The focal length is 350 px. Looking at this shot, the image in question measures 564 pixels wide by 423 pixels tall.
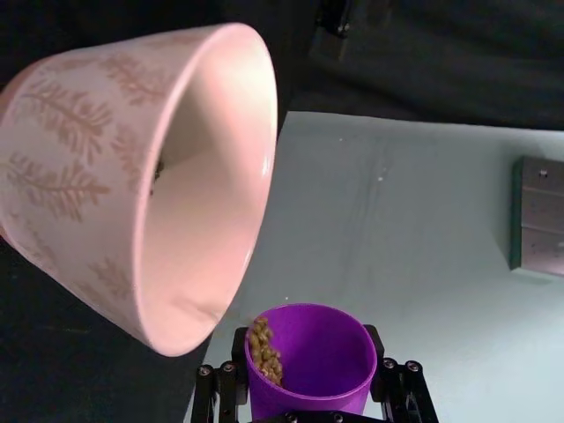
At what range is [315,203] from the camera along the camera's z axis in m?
0.791

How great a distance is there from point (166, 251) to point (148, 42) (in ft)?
0.345

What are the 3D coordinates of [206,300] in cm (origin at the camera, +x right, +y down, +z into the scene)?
(-3.6, 4.3, 16.7)

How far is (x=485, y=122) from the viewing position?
751mm

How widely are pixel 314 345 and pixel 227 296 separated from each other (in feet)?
0.163

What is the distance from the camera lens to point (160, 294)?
15.1 cm

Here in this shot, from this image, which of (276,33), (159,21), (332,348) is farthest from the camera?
(276,33)

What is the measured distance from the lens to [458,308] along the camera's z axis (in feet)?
2.226

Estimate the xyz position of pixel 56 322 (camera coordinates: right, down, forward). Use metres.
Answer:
(-0.111, 0.054, 0.169)

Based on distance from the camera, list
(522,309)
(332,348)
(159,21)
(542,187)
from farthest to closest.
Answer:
(542,187)
(522,309)
(159,21)
(332,348)

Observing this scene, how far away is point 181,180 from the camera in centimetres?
20.2

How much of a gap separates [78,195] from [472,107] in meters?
0.839

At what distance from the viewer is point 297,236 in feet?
2.509

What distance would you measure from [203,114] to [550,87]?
2.729 feet

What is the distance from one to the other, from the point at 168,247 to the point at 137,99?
10.7 cm

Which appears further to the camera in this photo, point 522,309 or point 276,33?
point 522,309

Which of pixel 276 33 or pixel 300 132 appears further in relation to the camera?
pixel 300 132

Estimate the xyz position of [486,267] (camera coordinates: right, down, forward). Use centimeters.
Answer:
(41.9, 11.3, 70.5)

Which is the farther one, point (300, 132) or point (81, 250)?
point (300, 132)

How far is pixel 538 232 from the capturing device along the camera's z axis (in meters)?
0.696

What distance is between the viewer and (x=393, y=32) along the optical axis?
72.5cm

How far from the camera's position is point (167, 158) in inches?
7.75

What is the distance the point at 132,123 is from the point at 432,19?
0.777 metres
